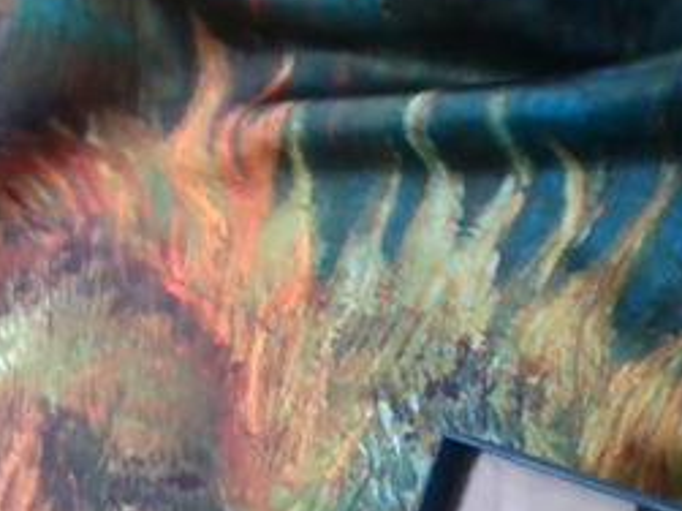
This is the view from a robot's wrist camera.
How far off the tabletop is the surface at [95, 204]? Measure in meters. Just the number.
0.000

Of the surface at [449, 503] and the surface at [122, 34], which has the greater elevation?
surface at [449, 503]

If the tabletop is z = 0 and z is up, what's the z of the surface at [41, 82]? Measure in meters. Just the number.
0.046

